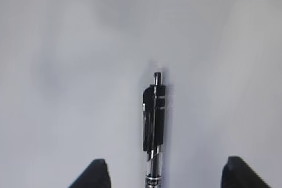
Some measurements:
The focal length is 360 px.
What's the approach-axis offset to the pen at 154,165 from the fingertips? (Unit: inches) 4 inches more.
